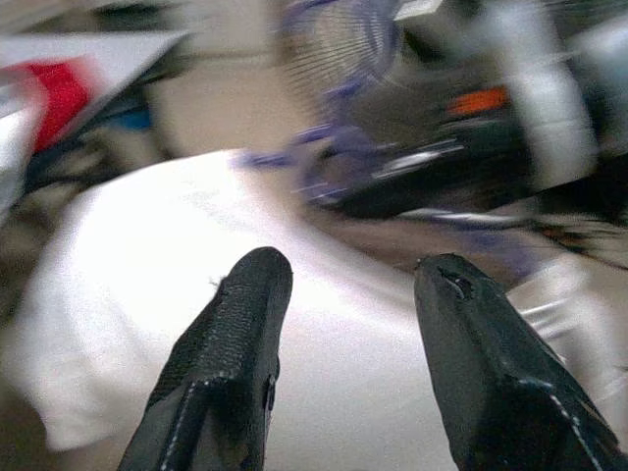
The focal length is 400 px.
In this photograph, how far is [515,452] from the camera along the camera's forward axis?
6.0cm

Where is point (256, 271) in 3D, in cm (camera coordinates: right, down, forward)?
(-1.2, 0.6, 8.1)

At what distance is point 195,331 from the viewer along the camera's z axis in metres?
0.067

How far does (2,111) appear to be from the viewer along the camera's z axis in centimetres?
33.9

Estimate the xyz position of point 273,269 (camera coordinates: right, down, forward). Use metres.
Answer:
(-0.009, 0.006, 0.083)

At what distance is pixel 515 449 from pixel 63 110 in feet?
1.561

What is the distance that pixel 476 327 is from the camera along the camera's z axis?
65 millimetres

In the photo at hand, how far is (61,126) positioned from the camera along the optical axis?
0.391 m

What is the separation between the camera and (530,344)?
0.206 feet

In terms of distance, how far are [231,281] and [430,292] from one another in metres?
0.043

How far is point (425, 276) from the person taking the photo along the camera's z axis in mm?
91

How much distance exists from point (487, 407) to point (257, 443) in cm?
3.9

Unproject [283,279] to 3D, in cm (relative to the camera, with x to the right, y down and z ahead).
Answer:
(-0.7, 0.8, 8.8)

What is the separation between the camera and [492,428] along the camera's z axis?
0.063 meters

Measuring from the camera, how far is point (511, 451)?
0.061m
